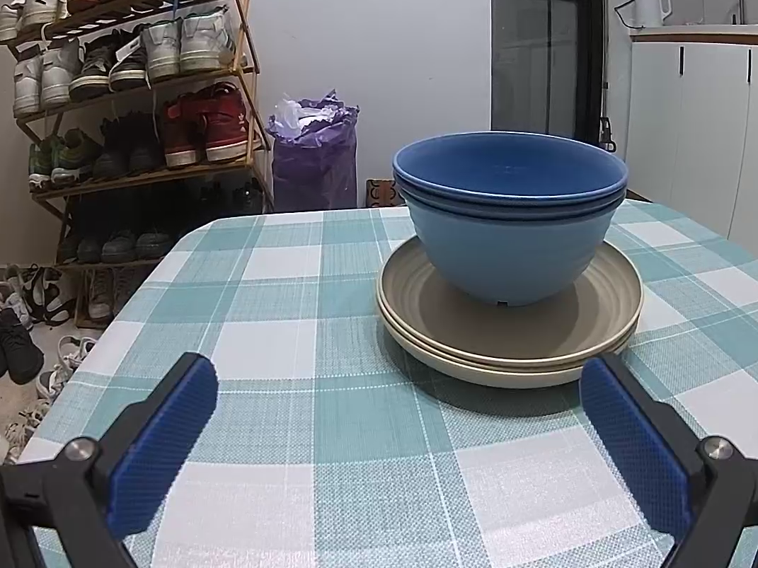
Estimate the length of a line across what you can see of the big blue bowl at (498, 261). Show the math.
True size ~ 11.2 cm
Edges: (426, 252), (593, 256)
Apparent size = sqrt((593 - 426)**2 + (256 - 252)**2) = 167 px
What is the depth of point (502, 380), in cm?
22.9
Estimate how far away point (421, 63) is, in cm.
113.7
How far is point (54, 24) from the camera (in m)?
0.719
